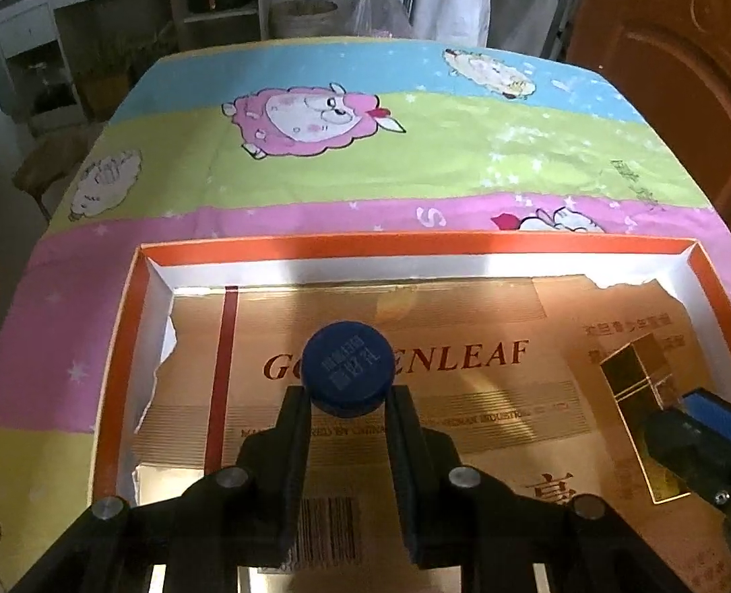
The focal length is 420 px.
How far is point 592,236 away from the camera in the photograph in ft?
0.590

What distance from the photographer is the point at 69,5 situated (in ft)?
3.189

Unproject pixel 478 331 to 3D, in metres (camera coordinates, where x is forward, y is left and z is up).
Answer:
(0.180, -0.050, -0.016)

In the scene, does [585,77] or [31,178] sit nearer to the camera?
[585,77]

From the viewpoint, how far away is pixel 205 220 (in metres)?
0.213

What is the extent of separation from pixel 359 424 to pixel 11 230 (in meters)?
1.544

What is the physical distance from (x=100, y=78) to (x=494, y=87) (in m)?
1.637

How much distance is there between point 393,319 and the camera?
7.14 inches

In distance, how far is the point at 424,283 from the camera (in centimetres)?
19.3

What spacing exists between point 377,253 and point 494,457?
9.7cm

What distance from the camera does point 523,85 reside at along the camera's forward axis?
34.6 cm

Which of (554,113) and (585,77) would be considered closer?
(554,113)

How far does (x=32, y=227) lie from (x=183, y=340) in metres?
1.388

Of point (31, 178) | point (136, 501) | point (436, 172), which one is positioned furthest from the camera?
point (31, 178)

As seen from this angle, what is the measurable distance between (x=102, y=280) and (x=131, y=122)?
0.564 ft

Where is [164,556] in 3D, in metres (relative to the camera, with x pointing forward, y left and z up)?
(0.062, 0.039, -0.051)

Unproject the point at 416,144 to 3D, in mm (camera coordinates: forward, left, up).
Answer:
(264, -35, 102)

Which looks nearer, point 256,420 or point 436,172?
point 256,420

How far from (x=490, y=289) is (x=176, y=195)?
18.6 centimetres

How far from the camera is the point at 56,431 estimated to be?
0.137 metres

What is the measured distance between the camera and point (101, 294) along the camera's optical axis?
0.591ft

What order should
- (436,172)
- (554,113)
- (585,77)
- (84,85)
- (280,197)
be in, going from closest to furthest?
1. (280,197)
2. (436,172)
3. (554,113)
4. (585,77)
5. (84,85)

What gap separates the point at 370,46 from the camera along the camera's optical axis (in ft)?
1.204
